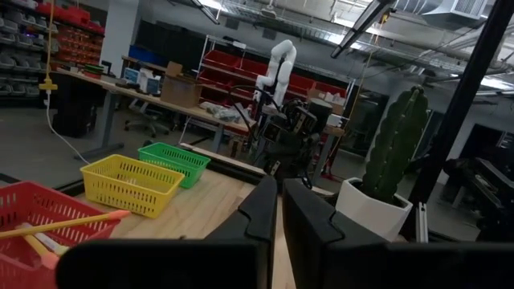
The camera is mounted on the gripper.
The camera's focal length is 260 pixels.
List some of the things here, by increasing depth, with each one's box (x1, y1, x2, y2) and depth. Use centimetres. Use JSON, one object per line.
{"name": "yellow stick", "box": [23, 235, 59, 270], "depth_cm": 23.2}
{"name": "red plastic basket", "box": [0, 181, 120, 289], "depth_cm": 23.6}
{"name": "yellow stick", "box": [0, 210, 131, 239], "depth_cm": 32.5}
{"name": "yellow plastic basket", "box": [80, 155, 185, 218], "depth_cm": 43.1}
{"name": "green cactus", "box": [361, 86, 428, 204], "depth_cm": 45.5}
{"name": "white plant pot", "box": [336, 178, 413, 242], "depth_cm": 48.9}
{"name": "green plastic basket", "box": [138, 143, 210, 189], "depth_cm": 69.3}
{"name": "cardboard box", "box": [161, 75, 202, 108], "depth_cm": 240.7}
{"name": "cardboard box", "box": [165, 61, 182, 76], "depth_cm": 241.1}
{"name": "wooden workbench", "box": [54, 68, 248, 158], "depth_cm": 292.6}
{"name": "red storage bin", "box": [62, 6, 90, 27], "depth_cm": 381.1}
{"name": "office chair", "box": [124, 100, 170, 138], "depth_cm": 426.3}
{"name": "red storage bin", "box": [198, 69, 231, 90], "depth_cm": 459.9}
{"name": "red storage bin", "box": [204, 51, 239, 71], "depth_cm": 460.3}
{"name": "red storage bin", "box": [235, 59, 267, 79], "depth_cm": 461.4}

